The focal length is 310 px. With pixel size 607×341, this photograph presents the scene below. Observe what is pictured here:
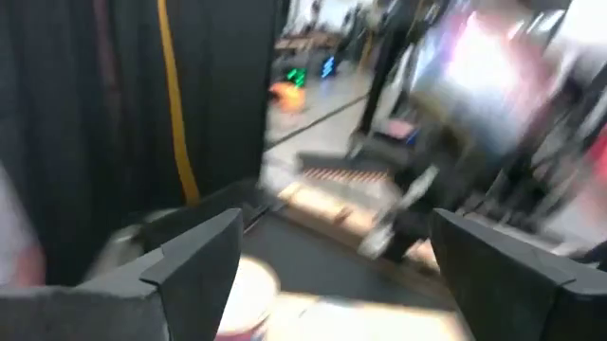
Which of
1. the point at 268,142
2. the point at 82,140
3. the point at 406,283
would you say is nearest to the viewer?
the point at 406,283

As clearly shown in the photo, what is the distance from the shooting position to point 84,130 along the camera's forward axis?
1.38 m

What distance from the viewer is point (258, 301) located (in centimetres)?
25.7

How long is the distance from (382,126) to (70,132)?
1282mm

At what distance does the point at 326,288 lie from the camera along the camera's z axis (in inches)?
26.93

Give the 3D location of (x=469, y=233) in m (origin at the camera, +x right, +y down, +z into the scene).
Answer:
(0.045, 0.016, 0.083)

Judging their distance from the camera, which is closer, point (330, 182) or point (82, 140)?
point (82, 140)

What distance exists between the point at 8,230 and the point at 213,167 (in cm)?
116.8

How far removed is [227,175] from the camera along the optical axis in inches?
86.56

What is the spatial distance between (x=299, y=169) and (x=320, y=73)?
307.4 centimetres

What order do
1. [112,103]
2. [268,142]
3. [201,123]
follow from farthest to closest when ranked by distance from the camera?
[268,142] → [201,123] → [112,103]

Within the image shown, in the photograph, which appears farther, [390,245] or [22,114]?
[22,114]

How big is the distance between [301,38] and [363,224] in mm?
4966

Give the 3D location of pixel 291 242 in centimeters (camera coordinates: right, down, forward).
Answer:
(-3.7, 17.8, 79.6)

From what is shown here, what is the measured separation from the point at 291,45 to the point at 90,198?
173.60 inches

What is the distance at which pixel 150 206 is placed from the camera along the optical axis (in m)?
2.04

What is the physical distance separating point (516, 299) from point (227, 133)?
2.06 metres

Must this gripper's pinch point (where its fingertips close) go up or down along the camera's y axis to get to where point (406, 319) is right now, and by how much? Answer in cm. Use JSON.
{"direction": "down", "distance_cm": 20.2}

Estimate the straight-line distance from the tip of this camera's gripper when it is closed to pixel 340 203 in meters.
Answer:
0.91

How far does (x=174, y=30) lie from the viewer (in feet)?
5.39

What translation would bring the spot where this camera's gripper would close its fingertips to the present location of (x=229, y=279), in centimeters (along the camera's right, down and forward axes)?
(-3.3, 1.3, -1.5)

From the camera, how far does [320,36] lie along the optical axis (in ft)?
17.48

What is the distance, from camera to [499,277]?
73mm

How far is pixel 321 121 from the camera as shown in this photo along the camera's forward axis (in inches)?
190.88

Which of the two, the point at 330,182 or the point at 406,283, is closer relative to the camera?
the point at 406,283

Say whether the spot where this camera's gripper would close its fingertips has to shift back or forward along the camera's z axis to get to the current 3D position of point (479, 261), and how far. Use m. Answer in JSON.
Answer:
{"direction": "back", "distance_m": 0.030}

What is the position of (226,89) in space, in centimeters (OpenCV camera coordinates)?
(-49.2, -52.4, 189.3)
